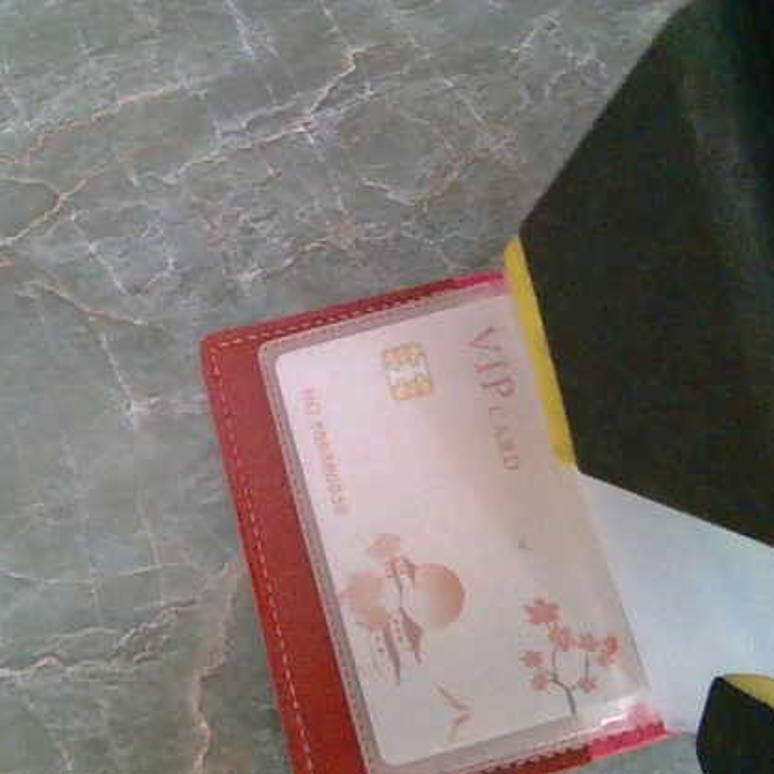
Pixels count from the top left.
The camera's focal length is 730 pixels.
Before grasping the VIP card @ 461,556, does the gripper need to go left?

no

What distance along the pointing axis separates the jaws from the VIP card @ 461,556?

The VIP card @ 461,556 is 5.3 cm ahead.

